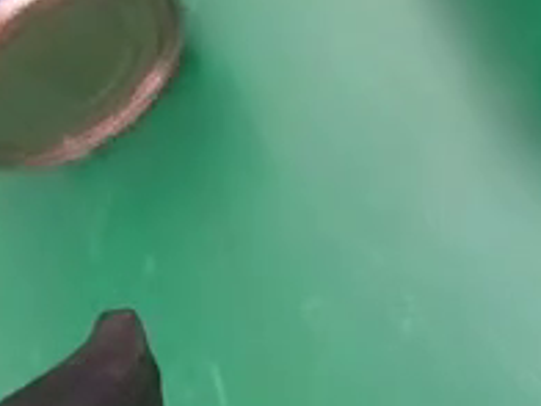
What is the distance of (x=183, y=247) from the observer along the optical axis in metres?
0.277

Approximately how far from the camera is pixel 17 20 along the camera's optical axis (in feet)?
0.773

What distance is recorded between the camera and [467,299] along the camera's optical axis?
24.5cm

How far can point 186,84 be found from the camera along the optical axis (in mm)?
296

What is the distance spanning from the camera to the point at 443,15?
0.276 meters

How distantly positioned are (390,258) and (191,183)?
69 mm

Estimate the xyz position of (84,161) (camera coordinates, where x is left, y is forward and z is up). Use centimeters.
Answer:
(6.1, 29.8, 1.4)

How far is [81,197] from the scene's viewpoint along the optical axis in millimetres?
294

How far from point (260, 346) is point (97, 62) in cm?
9.7

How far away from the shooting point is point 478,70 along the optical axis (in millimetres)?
266

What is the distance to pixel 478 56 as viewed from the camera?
10.55 inches

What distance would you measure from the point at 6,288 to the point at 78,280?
0.026 m

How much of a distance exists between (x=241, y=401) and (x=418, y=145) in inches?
3.58

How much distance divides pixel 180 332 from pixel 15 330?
5.7cm

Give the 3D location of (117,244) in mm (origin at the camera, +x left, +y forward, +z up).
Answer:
(48, 284, -13)

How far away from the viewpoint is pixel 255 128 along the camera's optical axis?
0.283 m

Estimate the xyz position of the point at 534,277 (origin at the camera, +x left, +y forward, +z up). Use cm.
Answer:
(-7.2, 24.1, -2.0)
